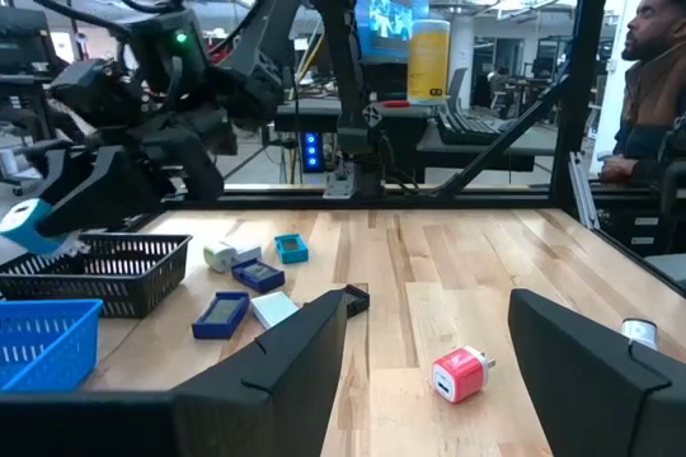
| the blue charger at (x=215, y=325) height off gripper centerline, wrist view | 15.8 centimeters down. |
| fingertips to the blue charger at (x=215, y=325) along approach axis | 23.4 centimeters. |
| L/R of the blue charger at (x=215, y=325) w.r.t. gripper | Left. |
